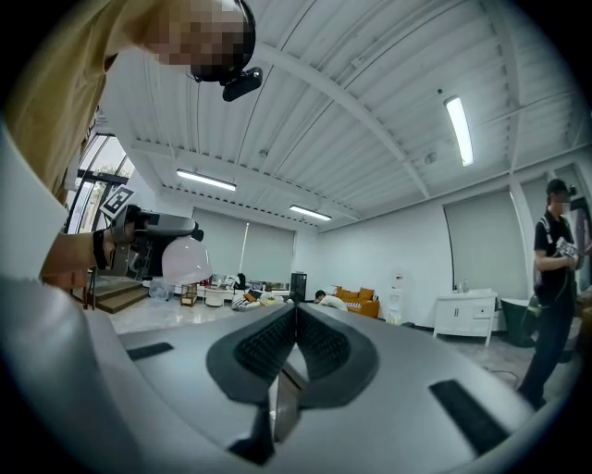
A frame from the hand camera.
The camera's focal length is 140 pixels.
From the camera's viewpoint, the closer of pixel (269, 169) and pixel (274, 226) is pixel (269, 169).
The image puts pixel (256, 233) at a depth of 4.5m.
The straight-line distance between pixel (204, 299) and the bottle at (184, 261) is 4.0m.
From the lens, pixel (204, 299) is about 3.1m away.
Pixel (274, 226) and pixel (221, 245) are 1.8m apart.
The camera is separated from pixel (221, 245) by 3.9m.
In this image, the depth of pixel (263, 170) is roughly 2.4m.
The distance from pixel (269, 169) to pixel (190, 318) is 3.1m.
